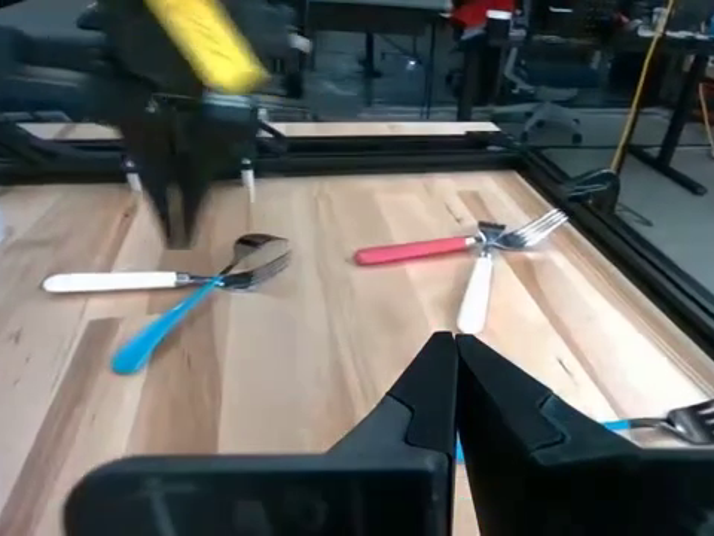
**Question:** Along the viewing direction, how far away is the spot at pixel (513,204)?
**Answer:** The camera is 49.1 cm from the spot at pixel (513,204).

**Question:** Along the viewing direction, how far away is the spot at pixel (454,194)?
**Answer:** The camera is 50.9 cm from the spot at pixel (454,194).

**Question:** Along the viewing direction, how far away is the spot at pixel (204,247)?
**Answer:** The camera is 41.3 cm from the spot at pixel (204,247).

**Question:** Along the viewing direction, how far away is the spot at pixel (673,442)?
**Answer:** The camera is 24.9 cm from the spot at pixel (673,442).

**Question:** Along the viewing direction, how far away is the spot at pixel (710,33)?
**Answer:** The camera is 233.5 cm from the spot at pixel (710,33).

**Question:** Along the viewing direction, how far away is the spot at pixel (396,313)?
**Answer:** The camera is 34.5 cm from the spot at pixel (396,313).

